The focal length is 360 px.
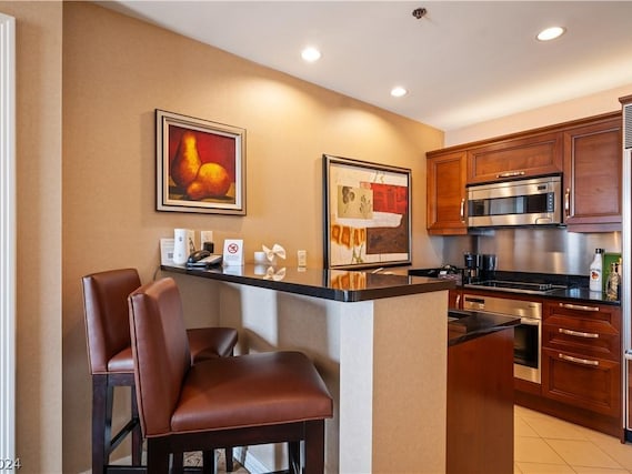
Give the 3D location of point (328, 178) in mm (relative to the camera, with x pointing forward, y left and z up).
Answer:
(2978, -98, 484)

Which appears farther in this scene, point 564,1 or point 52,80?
point 564,1

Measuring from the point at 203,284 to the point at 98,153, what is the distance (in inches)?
38.4

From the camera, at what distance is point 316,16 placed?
2043 mm

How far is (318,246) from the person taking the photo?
294 centimetres

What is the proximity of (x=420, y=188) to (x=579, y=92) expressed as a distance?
153cm

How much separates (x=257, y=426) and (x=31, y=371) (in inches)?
46.4

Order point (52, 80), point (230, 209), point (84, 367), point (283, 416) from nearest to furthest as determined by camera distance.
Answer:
point (283, 416) < point (52, 80) < point (84, 367) < point (230, 209)

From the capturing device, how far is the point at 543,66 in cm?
266

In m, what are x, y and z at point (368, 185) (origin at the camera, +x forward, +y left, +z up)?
(3.31, -0.47, 0.47)

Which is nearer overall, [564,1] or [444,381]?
[444,381]

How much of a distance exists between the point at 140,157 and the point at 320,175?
1.38 metres

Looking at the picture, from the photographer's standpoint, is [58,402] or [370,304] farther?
[58,402]

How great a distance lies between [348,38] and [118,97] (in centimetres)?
142

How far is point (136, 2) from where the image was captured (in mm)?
1939

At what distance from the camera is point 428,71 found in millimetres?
2731

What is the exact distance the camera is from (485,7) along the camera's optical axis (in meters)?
1.96

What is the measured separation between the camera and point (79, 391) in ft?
6.20

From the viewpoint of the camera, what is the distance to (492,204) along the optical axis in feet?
11.3

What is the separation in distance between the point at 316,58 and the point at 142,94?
117 cm

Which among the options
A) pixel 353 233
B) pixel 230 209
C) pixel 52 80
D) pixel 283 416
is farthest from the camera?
pixel 353 233

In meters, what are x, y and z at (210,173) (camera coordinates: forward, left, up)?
(2.36, 0.69, 0.42)

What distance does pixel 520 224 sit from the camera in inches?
127
